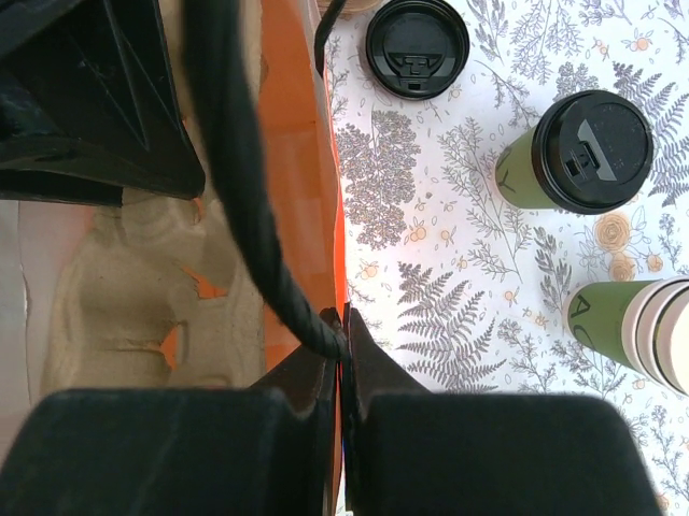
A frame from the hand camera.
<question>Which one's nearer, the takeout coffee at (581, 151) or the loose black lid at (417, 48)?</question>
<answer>The takeout coffee</answer>
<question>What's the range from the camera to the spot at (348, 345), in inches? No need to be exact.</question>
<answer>About 4 inches</answer>
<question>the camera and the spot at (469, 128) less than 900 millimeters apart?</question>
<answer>Yes</answer>
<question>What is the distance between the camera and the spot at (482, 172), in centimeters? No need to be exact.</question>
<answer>About 41 centimeters</answer>
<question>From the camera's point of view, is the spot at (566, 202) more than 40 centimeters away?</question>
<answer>No</answer>
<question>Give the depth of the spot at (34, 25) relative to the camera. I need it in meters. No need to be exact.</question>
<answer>About 0.08 meters</answer>
